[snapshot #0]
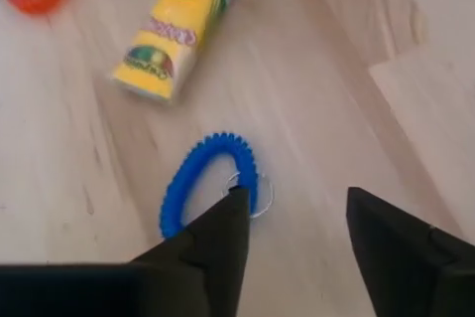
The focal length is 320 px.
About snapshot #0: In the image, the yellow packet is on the left.
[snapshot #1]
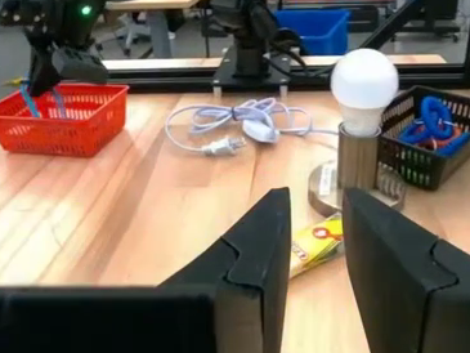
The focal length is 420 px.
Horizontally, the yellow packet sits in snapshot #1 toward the right.
